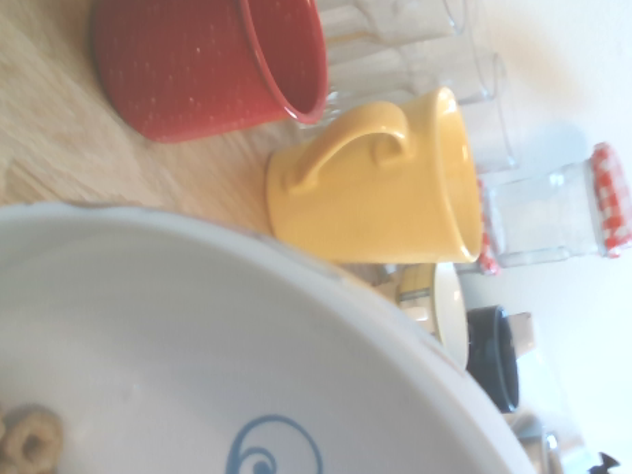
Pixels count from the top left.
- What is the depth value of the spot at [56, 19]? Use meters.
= 0.353
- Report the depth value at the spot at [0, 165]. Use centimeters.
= 30.4
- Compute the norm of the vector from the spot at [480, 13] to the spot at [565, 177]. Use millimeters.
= 199
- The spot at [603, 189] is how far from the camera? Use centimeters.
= 70.0
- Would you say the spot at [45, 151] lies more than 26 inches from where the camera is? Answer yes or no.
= no
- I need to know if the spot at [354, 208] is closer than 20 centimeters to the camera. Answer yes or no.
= no
